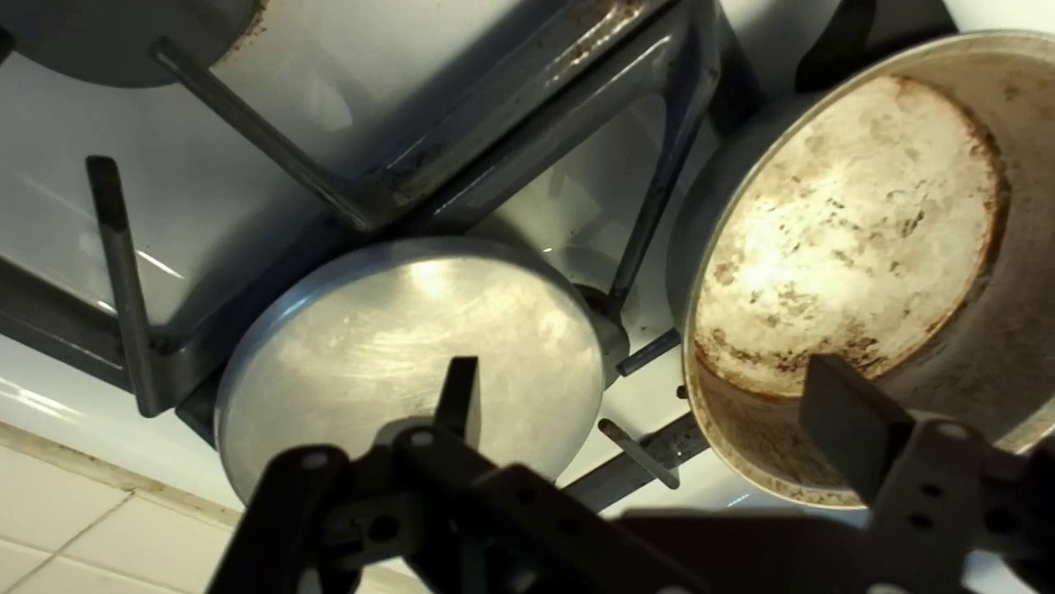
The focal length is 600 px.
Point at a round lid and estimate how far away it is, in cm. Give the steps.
Pixel: (419, 302)
Edges: (223, 377), (599, 350)
Size in pixels = √((599 − 223)² + (377 − 350)²) = 377 px
Actual size ≈ 14.0 cm
Distance = focal length × actual size ÷ size in pixels = 600 × 14.0 ÷ 377 = 22.3 cm
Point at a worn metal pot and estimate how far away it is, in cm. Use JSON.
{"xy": [862, 248], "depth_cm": 25.9}
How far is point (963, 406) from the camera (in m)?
0.25
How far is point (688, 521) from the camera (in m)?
0.10
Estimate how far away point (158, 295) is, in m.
0.24
